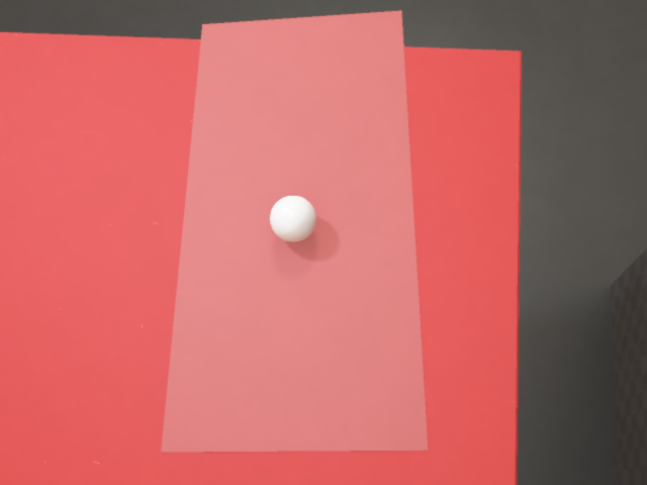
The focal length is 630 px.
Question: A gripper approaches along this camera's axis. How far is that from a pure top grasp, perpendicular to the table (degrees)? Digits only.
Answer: 24

